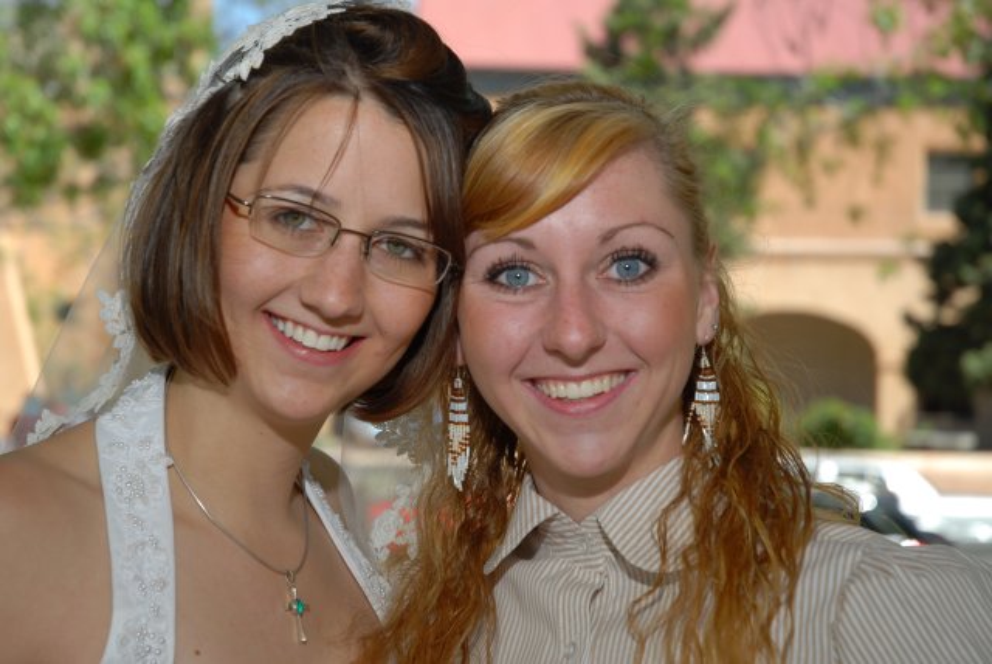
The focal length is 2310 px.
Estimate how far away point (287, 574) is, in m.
1.26
